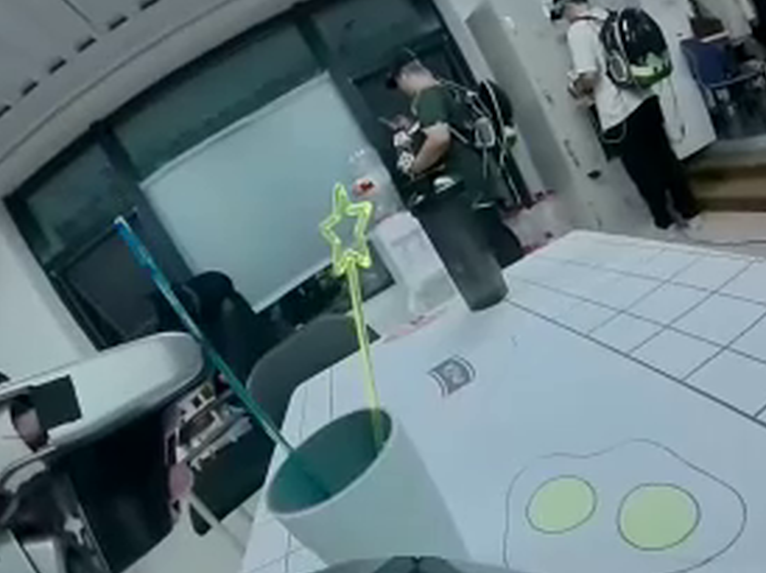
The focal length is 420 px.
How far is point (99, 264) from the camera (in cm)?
276.7
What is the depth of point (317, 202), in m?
3.09
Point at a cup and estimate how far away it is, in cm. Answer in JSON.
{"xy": [353, 493], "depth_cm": 17.2}
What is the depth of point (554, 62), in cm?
241.3
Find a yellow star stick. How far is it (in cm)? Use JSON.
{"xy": [348, 252], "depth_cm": 20.9}
